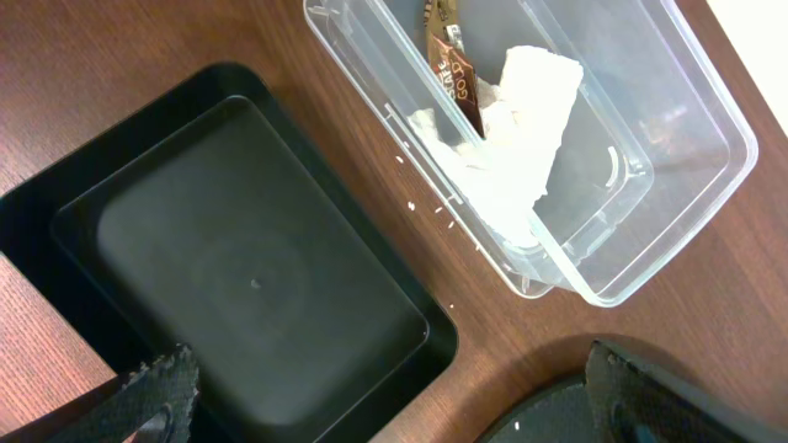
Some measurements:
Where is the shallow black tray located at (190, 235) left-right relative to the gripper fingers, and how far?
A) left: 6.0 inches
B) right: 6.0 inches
A
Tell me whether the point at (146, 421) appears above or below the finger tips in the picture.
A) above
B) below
B
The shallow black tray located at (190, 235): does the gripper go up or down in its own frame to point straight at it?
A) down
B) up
A
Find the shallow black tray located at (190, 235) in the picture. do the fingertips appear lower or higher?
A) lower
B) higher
A
